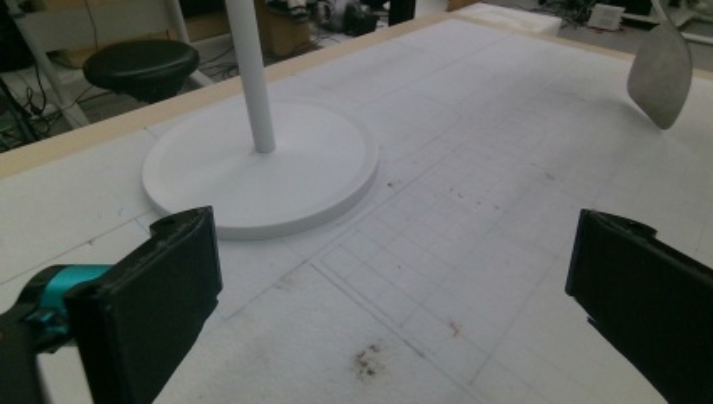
1. In terms of distance from the camera, does the point at (x=333, y=17) exceed the point at (x=503, y=361)?
a) No b) Yes
b
2. Please determine whether the point at (x=631, y=320) is closer to the camera than the point at (x=296, y=295).
a) No b) Yes
b
3. depth of the point at (x=473, y=310)
a) 0.226 metres b) 0.117 metres c) 0.061 metres d) 0.032 metres
a
